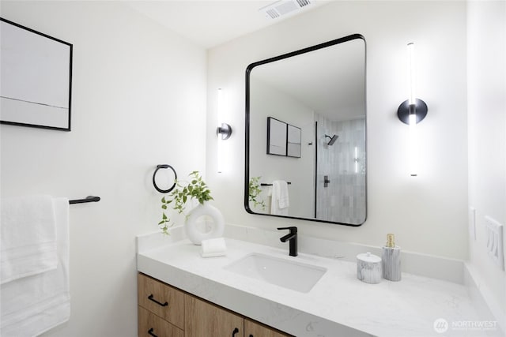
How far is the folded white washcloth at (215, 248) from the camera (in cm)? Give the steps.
Edge pixels: (201, 247), (226, 247)
Real size ≈ 14.7 cm
Size in the image = 226 − 201 = 25 px
Focal length ≈ 250 px
Distance = focal length × real size ÷ size in the image = 250 × 14.7 ÷ 25 = 147.0 cm
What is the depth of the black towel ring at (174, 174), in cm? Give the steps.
Edge pixels: (164, 164), (164, 193)
Real size ≈ 19.3 cm
Size in the image = 193 − 164 = 29 px
Distance = focal length × real size ÷ size in the image = 250 × 19.3 ÷ 29 = 166.4 cm
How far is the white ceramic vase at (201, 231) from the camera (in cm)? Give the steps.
Edge pixels: (184, 229), (222, 215)
Real size ≈ 27.0 cm
Size in the image = √((222 − 184)² + (229 − 215)²) = 40 px
Distance = focal length × real size ÷ size in the image = 250 × 27.0 ÷ 40 = 168.8 cm
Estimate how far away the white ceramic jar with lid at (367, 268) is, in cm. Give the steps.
Edge pixels: (368, 252), (368, 283)
Real size ≈ 14.1 cm
Size in the image = 283 − 252 = 31 px
Distance = focal length × real size ÷ size in the image = 250 × 14.1 ÷ 31 = 113.7 cm
